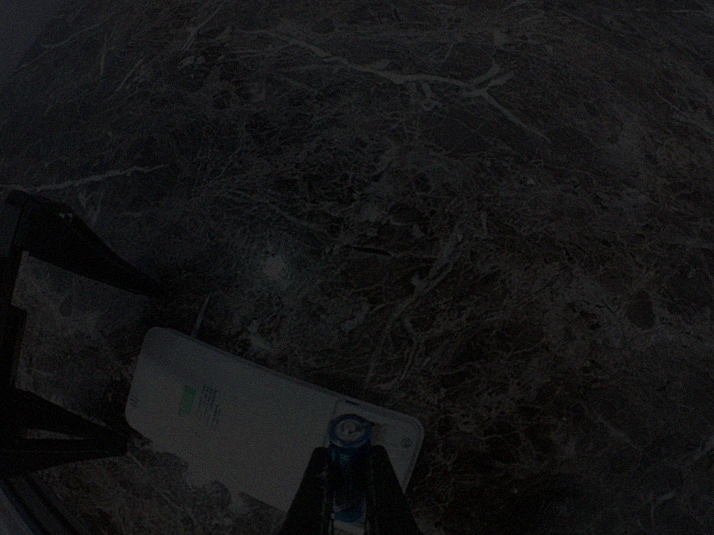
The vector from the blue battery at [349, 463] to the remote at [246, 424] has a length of 7.8 centimeters.
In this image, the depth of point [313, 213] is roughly 18.4 centimeters.
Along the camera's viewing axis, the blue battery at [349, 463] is 8.2 centimeters out.
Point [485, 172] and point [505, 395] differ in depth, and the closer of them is point [505, 395].
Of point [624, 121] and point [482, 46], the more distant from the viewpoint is point [482, 46].
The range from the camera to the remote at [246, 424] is 14.6 centimeters.
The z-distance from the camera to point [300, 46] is 22.2 centimeters.
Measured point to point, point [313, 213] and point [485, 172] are 8.5 centimeters apart.
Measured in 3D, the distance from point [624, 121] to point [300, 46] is 20.2 centimeters.
